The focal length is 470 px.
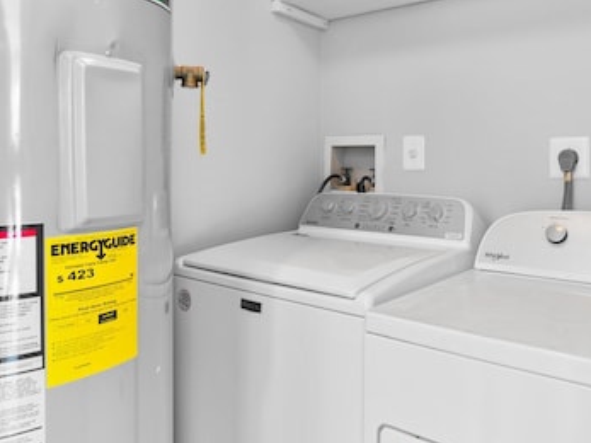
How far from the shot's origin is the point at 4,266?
0.72m

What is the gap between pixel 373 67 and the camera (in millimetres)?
1791

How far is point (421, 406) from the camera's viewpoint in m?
0.85

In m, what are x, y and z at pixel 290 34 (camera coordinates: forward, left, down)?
(1.83, 0.02, -0.74)

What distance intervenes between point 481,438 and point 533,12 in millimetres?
1260

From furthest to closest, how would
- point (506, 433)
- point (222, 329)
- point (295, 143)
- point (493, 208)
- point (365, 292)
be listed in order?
point (295, 143), point (493, 208), point (222, 329), point (365, 292), point (506, 433)

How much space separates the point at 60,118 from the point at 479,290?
2.93 ft

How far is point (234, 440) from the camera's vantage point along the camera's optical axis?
1220 millimetres

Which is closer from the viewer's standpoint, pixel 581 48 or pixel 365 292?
pixel 365 292

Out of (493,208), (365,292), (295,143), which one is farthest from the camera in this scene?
(295,143)

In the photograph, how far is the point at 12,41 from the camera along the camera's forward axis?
2.27 ft

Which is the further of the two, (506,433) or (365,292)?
(365,292)

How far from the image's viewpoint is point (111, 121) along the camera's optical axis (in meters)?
0.78

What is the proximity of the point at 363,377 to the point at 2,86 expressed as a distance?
29.8 inches

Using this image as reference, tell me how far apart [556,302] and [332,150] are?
119cm

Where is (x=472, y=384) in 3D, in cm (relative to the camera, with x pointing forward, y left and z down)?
(78, -29, 26)

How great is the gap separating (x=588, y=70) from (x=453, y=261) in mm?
714

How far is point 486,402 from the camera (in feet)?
2.50

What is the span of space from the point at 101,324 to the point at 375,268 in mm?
576

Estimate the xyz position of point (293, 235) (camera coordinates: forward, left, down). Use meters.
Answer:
(1.68, 0.00, 0.04)

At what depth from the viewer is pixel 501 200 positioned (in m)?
1.50

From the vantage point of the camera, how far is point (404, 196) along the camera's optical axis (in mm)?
1529
